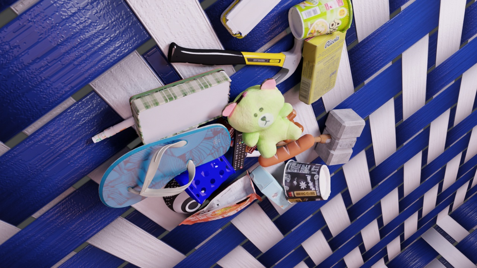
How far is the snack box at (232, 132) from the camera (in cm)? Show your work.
Opposite edges: (219, 118), (258, 152)
True size ≈ 13.2 cm
Size in pixels = √((258 − 219)² + (152 − 118)²) = 52 px
Focal length ≈ 340 px
Depth = focal length × true size ÷ size in pixels = 340 × 13.2 ÷ 52 = 86.3 cm
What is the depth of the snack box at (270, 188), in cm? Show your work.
Opposite edges: (276, 164), (284, 209)
True size ≈ 14.1 cm
Size in pixels = √((284 − 276)² + (209 − 164)²) = 46 px
Depth = focal length × true size ÷ size in pixels = 340 × 14.1 ÷ 46 = 104.2 cm
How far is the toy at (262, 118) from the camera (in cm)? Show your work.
Opposite edges: (236, 97), (275, 153)
True size ≈ 15.9 cm
Size in pixels = √((275 − 236)² + (153 − 97)²) = 68 px
Depth = focal length × true size ÷ size in pixels = 340 × 15.9 ÷ 68 = 79.5 cm
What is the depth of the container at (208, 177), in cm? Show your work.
Opposite edges: (186, 192), (224, 155)
True size ≈ 12.6 cm
Size in pixels = √((224 − 186)² + (192 − 155)²) = 53 px
Depth = focal length × true size ÷ size in pixels = 340 × 12.6 ÷ 53 = 80.8 cm
